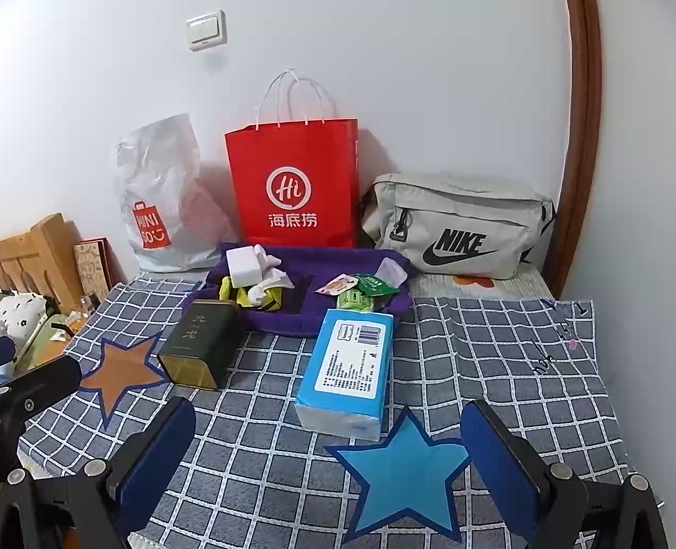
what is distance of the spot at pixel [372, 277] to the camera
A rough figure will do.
In this image, the depth of the spot at pixel [372, 277] is roughly 0.55 m.
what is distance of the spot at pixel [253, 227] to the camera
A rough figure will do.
In this image, the depth of the spot at pixel [253, 227] is roughly 0.64 m.
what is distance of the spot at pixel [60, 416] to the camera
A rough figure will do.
In this image, the depth of the spot at pixel [60, 416] is roughly 0.31 m.
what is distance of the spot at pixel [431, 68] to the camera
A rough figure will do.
In this image, the depth of the spot at pixel [431, 68] is roughly 0.53 m.
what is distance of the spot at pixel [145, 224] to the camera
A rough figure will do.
In this image, the depth of the spot at pixel [145, 224] is roughly 0.56 m.
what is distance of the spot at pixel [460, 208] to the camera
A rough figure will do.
In this image, the depth of the spot at pixel [460, 208] is roughly 0.55 m.
